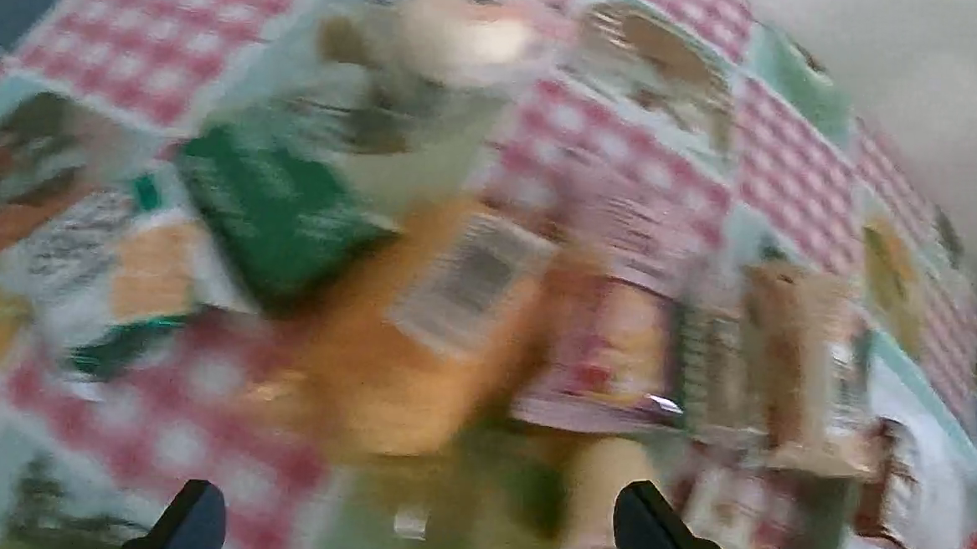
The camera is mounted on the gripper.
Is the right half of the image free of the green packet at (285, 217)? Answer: yes
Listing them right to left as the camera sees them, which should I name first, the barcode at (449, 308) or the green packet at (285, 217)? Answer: the barcode
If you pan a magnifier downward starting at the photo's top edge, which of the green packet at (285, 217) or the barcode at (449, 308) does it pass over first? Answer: the green packet
